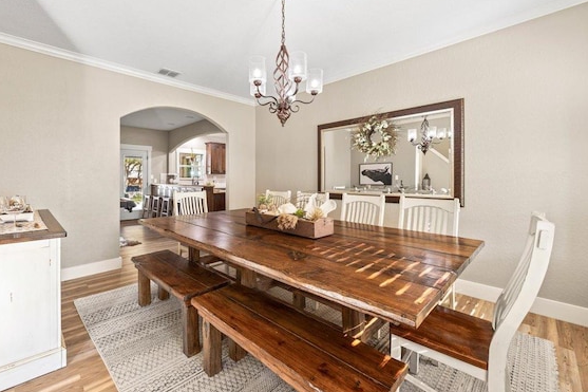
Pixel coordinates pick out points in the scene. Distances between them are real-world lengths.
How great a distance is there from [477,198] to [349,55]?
2.13 m

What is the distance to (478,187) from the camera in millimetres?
2913

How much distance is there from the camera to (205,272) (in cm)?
224

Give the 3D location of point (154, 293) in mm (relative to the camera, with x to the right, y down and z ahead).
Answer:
(-1497, 1031, 2851)

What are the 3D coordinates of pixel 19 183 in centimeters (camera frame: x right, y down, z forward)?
(-298, -14, 275)

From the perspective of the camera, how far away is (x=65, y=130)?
302cm

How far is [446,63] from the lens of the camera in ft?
9.88

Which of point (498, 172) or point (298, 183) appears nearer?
point (498, 172)

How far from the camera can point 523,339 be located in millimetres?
2240

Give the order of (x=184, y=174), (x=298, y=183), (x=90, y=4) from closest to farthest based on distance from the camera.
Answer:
(x=90, y=4)
(x=298, y=183)
(x=184, y=174)

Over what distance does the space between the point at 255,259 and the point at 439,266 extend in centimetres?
90

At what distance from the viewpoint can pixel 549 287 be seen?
2629 mm

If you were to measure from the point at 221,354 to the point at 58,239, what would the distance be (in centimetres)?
130

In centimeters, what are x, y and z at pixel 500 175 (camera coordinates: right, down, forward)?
(201, -20, 278)

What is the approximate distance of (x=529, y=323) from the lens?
2.51 metres

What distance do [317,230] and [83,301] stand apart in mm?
2466

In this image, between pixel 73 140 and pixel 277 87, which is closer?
pixel 277 87

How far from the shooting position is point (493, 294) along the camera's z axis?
2.90 meters

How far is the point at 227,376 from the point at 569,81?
140 inches

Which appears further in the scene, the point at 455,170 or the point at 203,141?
the point at 203,141

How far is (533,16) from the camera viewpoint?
2.52m

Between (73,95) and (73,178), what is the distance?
990mm

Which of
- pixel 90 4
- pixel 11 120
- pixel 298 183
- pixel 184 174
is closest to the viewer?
pixel 90 4
